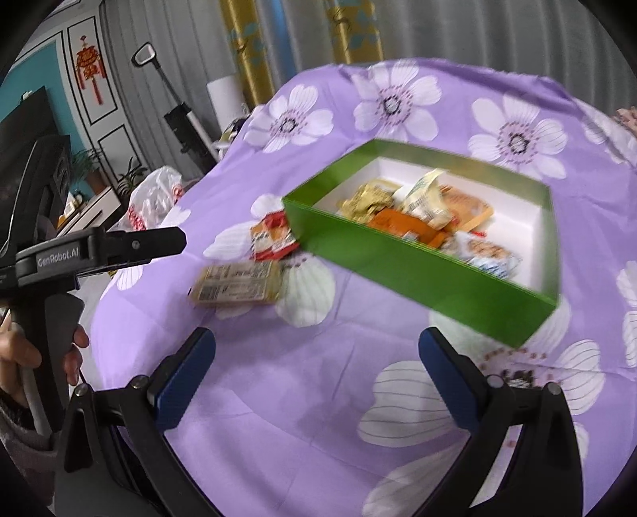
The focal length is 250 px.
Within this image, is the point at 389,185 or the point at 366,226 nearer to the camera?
the point at 366,226

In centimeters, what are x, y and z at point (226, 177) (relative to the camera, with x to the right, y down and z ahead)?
(-19.7, -17.4, 47.0)

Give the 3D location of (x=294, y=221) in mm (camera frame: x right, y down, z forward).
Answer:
(-27, -41, 254)

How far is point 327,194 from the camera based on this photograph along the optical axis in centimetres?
29.6

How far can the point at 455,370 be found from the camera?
71 millimetres

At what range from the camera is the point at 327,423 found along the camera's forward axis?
0.147 metres

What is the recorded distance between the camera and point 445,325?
0.606ft

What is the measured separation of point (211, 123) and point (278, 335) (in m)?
1.494

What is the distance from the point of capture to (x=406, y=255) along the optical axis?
176mm

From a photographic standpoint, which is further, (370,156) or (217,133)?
(217,133)

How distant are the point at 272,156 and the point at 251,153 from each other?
7.8cm

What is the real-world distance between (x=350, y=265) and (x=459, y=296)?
0.361ft

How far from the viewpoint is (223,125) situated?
99.5 centimetres

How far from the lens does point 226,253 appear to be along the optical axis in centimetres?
31.0

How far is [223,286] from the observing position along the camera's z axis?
0.802ft

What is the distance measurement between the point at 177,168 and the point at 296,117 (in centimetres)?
159.8

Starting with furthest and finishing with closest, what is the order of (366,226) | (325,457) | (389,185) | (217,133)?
(217,133)
(389,185)
(366,226)
(325,457)

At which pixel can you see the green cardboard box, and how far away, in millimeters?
(418,271), 179 millimeters
